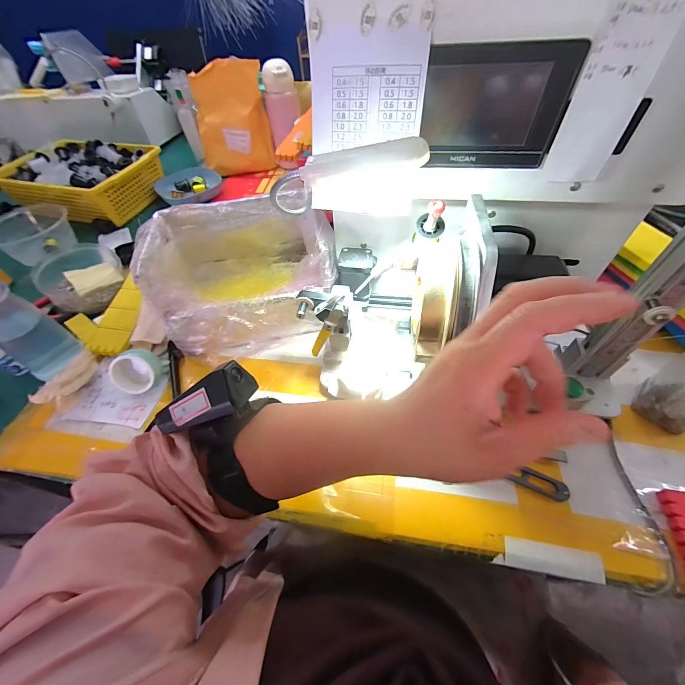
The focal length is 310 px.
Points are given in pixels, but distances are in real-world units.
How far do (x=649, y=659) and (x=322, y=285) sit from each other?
1181mm

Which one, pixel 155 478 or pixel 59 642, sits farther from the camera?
pixel 155 478

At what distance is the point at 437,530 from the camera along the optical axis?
304 mm

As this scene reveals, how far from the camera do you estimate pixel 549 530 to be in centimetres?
30.0

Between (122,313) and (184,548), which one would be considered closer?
(184,548)

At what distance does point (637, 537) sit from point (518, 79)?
16.18 inches

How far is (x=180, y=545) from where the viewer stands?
0.652 feet

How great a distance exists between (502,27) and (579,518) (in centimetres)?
42.4

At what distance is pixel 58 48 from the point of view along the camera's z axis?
989 millimetres

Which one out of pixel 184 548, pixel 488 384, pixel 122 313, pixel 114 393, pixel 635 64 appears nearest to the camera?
pixel 488 384

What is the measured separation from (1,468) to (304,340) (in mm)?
427

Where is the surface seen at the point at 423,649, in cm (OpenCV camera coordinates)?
(5.4, 20.6, 20.7)

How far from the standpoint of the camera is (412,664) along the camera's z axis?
194 millimetres

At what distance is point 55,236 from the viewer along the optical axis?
0.688m

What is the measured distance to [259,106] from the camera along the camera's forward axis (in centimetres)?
75.8

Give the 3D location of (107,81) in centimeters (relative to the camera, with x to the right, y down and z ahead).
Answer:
(-73.5, -81.8, 96.7)

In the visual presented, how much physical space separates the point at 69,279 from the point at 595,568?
81.7 cm

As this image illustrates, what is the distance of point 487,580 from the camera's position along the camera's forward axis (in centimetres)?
45.2

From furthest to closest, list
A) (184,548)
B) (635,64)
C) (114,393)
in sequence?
(114,393)
(635,64)
(184,548)

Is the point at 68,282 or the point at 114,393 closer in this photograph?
the point at 114,393

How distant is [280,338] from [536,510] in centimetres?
36.5

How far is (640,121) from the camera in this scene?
251 millimetres

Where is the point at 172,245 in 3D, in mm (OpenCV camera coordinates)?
(-237, -136, 431)
